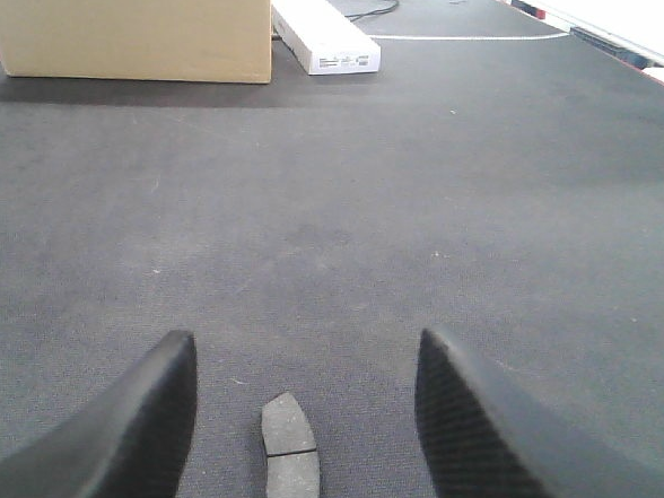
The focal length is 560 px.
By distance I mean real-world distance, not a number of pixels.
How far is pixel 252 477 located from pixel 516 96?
2.800 ft

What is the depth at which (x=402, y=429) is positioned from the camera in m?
0.40

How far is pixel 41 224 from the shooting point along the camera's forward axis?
576 mm

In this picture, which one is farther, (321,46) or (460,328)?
(321,46)

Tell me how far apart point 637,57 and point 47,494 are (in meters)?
1.46

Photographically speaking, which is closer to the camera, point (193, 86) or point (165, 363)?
point (165, 363)

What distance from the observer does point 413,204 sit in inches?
25.81

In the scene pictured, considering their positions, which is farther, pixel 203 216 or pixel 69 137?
pixel 69 137

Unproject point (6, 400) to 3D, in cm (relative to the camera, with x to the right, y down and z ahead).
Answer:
(-22.9, 10.6, 39.2)

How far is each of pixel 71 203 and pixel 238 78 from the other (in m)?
0.46

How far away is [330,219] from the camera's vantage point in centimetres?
61.8

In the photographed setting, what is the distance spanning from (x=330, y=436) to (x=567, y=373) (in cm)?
19.8

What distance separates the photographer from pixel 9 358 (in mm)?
423

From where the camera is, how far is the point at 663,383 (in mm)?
449

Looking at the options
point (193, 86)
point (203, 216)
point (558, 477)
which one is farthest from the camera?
point (193, 86)

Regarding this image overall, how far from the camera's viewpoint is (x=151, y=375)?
0.305 feet

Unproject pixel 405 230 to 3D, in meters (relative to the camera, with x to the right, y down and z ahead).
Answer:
(0.080, -0.020, 0.609)

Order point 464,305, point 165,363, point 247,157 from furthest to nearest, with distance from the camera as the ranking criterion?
1. point 247,157
2. point 464,305
3. point 165,363

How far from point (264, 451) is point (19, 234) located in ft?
1.19

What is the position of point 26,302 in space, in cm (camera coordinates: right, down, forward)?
(-26.2, 4.6, 47.5)

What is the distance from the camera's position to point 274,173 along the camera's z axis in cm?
70.3

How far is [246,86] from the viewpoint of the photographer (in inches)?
38.23

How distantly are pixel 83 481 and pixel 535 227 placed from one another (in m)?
0.62
